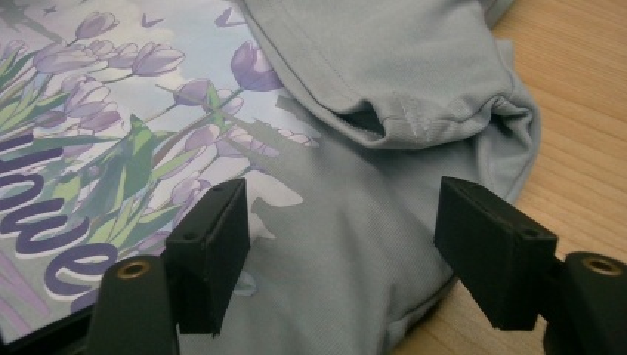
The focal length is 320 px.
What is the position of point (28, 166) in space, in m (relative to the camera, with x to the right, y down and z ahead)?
(-0.108, -0.004, 0.121)

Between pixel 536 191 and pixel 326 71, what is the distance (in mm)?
89

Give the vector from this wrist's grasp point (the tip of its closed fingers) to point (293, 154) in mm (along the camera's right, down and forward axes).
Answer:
(-16, -15, 11)

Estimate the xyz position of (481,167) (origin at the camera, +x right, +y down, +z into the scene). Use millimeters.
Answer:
(53, -3, 101)

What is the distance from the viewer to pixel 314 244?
0.09 m

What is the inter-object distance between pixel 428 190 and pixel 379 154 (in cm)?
1.9

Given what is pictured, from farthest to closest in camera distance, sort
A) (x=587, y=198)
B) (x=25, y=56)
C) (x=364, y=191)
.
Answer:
(x=25, y=56), (x=587, y=198), (x=364, y=191)

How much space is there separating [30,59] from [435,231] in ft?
0.63

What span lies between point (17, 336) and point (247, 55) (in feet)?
0.43

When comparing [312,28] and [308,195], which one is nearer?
[308,195]

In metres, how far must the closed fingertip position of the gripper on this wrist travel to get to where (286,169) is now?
0.02

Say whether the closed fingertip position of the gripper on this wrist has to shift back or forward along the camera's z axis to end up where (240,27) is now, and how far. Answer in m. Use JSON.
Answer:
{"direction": "forward", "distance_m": 0.052}

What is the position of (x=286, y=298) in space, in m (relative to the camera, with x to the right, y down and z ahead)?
(-0.007, 0.034, 0.089)

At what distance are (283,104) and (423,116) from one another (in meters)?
0.06

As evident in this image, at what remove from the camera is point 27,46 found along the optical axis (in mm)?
157

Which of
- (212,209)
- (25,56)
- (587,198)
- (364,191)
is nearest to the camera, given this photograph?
(212,209)

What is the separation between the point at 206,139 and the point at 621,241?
6.01 inches

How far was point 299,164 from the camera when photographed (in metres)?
0.12

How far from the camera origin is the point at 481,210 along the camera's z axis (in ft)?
0.24

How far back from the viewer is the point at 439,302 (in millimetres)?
93

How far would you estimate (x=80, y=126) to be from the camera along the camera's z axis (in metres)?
0.13

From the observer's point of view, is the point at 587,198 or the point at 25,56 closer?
the point at 587,198

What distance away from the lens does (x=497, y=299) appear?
6.7 cm

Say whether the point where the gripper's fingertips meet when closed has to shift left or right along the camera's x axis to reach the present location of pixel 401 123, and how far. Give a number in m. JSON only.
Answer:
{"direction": "right", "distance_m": 0.017}

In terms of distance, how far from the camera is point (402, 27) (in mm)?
134

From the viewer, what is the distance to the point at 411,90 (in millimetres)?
115

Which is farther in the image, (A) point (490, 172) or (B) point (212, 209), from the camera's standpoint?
(A) point (490, 172)
